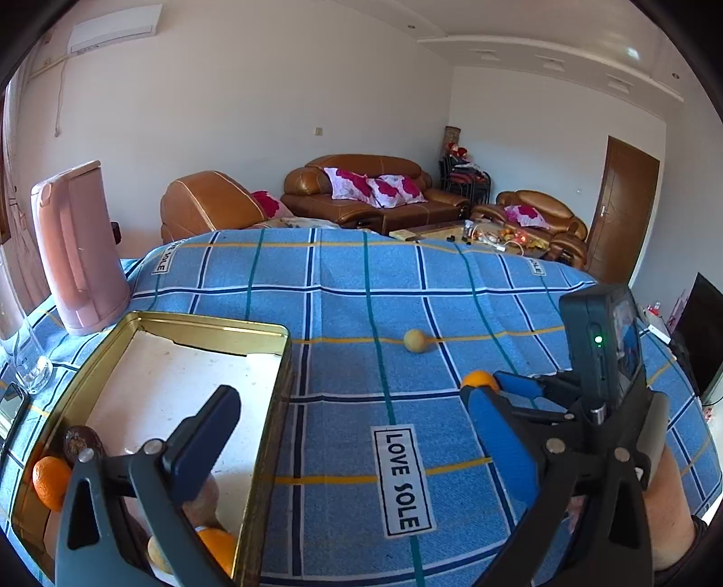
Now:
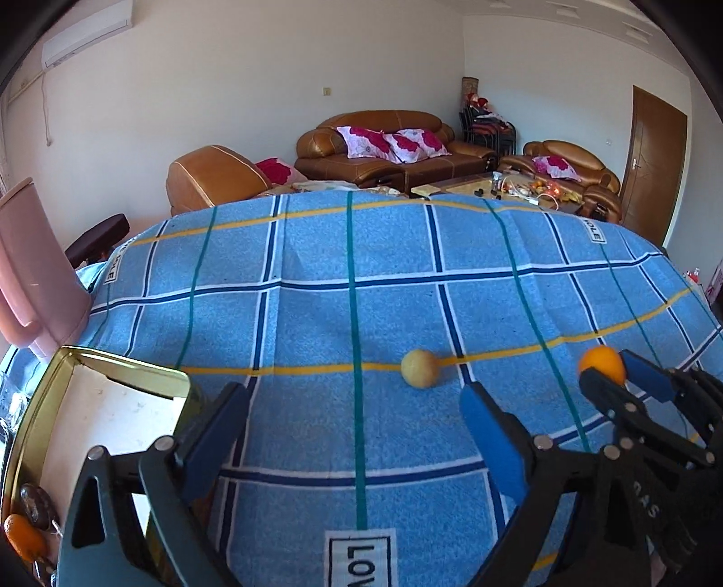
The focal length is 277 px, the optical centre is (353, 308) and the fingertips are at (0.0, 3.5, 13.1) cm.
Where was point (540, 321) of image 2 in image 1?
[491, 322]
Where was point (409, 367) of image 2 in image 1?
[410, 339]
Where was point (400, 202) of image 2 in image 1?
[399, 242]
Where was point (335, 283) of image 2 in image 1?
[357, 292]
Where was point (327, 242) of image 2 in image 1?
[351, 264]
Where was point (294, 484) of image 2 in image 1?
[346, 401]
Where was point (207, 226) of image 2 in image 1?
[257, 243]
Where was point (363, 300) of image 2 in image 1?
[375, 303]
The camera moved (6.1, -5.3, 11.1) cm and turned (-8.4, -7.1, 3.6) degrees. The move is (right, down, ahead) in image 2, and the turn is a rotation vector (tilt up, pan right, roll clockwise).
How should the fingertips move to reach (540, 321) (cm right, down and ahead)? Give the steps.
Match in image 1: (491, 322)
Lens distortion: large, but it mostly cancels out here
With the camera's turn undone = (491, 322) rotated by (8.4, 7.1, -3.6) degrees = (537, 270)
Parallax in y = 270 - 321 = -51 px
Pixels from centre = 270 - 308 = -38 px
Depth = (focal length · move down - pixels from centre · move ahead) / parallax = (277 · (-5.3) - (-38) · 11.1) / (-51) = (-1468.1 - (-421.8)) / (-51) = -1046.3 / (-51) = 20.5 cm
Right of the camera ≈ 16.6 cm
Down from the camera ≈ 1.1 cm
From the fingertips = (right, down, depth) - fingertips = (16.6, 1.1, 20.5) - (0.0, 3.5, 13.1) = (16.6, -2.4, 7.4) cm
Would closing now pinch that exact spot? no
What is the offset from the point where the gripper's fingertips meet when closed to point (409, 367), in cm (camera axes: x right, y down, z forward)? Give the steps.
Match in image 1: (410, 339)
Lens distortion: small
With the camera's turn undone = (410, 339) rotated by (8.4, 7.1, -3.6) degrees = (447, 294)
Parallax in y = 294 - 367 = -73 px
Pixels from centre = 294 - 308 = -14 px
Depth = (focal length · move down - pixels from centre · move ahead) / parallax = (277 · (-5.3) - (-14) · 11.1) / (-73) = (-1468.1 - (-155.4)) / (-73) = -1312.7 / (-73) = 18.0 cm
Right of the camera ≈ 3.8 cm
Down from the camera ≈ 4.0 cm
From the fingertips = (right, down, depth) - fingertips = (3.8, 4.0, 18.0) - (0.0, 3.5, 13.1) = (3.8, 0.5, 4.9) cm
Would closing now pinch that exact spot? no
